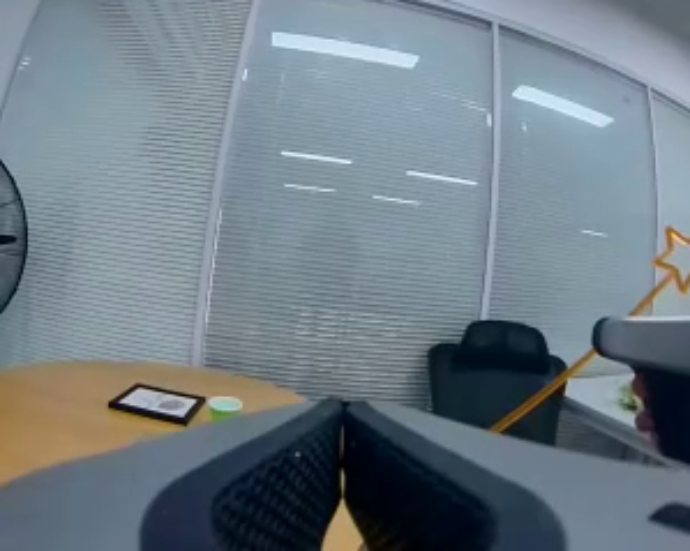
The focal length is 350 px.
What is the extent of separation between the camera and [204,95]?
1.177 m

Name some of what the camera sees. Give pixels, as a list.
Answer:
- star (679, 257)

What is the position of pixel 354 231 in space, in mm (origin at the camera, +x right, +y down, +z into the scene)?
(35, -163, 1286)

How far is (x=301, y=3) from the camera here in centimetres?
121.1

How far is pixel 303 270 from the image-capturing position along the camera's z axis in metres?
1.266

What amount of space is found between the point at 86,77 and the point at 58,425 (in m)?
1.330

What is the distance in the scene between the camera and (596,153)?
56.39 inches

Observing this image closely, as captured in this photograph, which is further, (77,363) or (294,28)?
(294,28)

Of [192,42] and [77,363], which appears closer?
[77,363]

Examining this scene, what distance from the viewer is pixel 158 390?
874 millimetres

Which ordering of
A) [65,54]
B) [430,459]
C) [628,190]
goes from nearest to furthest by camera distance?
[430,459]
[65,54]
[628,190]

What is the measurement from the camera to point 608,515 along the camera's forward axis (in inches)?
2.08

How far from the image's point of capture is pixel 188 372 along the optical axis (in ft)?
3.573

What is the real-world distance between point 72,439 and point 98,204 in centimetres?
92.4

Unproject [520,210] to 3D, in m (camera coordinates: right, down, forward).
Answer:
(0.749, -0.264, 1.379)

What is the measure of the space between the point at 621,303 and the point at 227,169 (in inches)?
75.14

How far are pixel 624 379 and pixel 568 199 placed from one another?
877mm

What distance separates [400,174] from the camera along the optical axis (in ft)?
4.269
